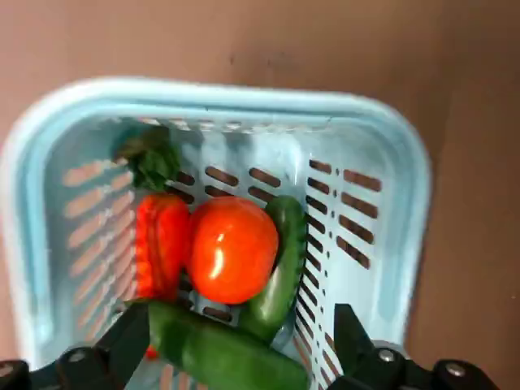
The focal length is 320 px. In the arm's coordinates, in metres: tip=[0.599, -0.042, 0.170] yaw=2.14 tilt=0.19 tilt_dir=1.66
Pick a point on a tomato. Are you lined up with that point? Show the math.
Tomato: pixel (233, 249)
Going straight down, the gripper lands at: (230, 245)
Gap right in the picture ≈ 0.002 m
Gap up in the picture ≈ -0.004 m
Picture right, in the arm's axes = (cos(yaw), sin(yaw)) = (cos(2.14), sin(2.14)) = (-0.539, 0.842)
Picture up, in the arm's axes = (-sin(yaw), cos(yaw)) = (-0.842, -0.539)
Move = gap right × picture right + gap up × picture up = 0.002 × (-0.539, 0.842) + (-0.004) × (-0.842, -0.539) = (0.002, 0.004) m
New position = tip + move = (0.599, -0.042) + (0.002, 0.004) = (0.601, -0.038) m
Distance to move = √(0.002² + 0.004²) = 0.004 m
Lined up (within 0.02 m)? 0.004 < 0.02, so yes
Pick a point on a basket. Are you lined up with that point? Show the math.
Basket: pixel (390, 244)
Going straight down, the gripper lands at: (230, 245)
Gap right in the picture ≈ 0.088 m
Gap up in the picture ≈ 0.021 m
Picture right, in the arm's axes = (cos(yaw), sin(yaw)) = (cos(2.14), sin(2.14)) = (-0.539, 0.842)
Picture up, in the arm's axes = (-sin(yaw), cos(yaw)) = (-0.842, -0.539)
Move = gap right × picture right + gap up × picture up = 0.088 × (-0.539, 0.842) + 0.021 × (-0.842, -0.539) = (-0.065, 0.063) m
New position = tip + move = (0.599, -0.042) + (-0.065, 0.063) = (0.534, 0.021) m
Distance to move = √((-0.065)² + 0.063²) = 0.091 m
Lined up (within 0.02 m)? 0.091 ≥ 0.02, so no
